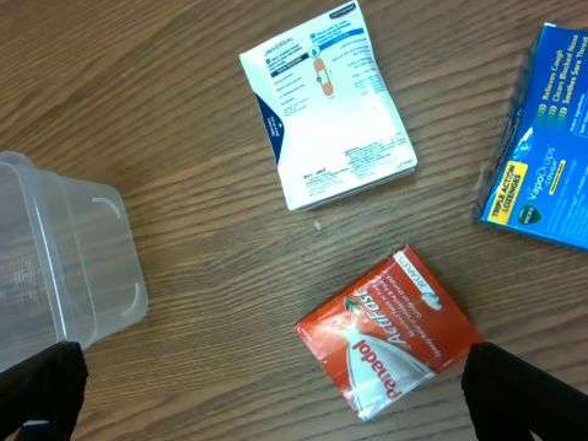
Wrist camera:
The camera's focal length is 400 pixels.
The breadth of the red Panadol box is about 85 mm.
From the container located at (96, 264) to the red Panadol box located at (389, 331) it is 185 mm.
